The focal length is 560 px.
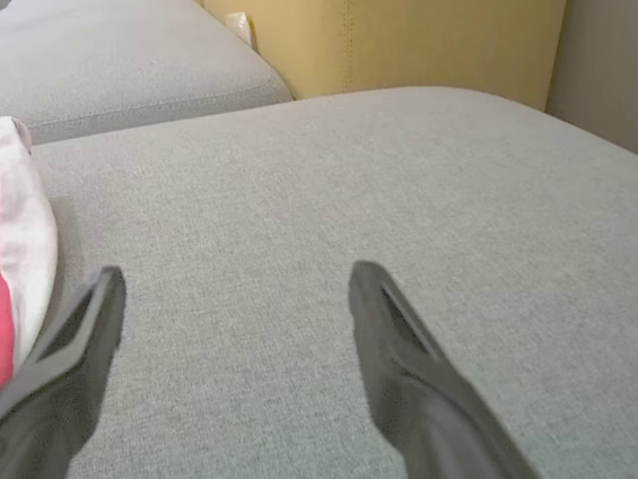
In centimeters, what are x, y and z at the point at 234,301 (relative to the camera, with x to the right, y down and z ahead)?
(-4.1, 3.0, 26.8)

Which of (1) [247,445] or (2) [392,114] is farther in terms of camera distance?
(2) [392,114]

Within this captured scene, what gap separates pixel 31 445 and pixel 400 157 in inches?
14.24

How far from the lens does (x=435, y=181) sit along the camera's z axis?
374mm

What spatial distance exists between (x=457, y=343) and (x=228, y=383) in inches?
3.99

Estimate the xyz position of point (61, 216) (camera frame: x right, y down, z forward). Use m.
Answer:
(-0.160, -0.015, 0.327)

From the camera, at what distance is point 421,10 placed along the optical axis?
0.66 meters

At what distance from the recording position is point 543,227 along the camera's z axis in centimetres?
33.1

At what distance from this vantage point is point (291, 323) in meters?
0.26

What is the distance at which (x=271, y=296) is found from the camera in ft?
0.89

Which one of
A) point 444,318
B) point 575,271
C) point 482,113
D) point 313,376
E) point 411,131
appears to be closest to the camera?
point 313,376

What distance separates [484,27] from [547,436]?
58.9 centimetres

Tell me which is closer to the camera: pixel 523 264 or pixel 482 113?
pixel 523 264

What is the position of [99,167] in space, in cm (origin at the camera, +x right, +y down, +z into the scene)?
(-16.3, -5.4, 39.6)

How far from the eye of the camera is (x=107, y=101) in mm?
668

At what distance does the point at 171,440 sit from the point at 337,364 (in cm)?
7.6

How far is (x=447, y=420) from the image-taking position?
0.250 ft

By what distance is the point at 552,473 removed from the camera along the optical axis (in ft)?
0.69

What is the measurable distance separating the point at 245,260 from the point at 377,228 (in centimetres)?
7.9

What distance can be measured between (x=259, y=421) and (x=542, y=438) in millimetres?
105

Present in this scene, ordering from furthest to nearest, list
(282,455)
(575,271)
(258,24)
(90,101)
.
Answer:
(258,24), (90,101), (575,271), (282,455)

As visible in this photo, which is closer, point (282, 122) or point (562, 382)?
point (562, 382)

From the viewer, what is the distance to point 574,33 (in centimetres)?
75.0
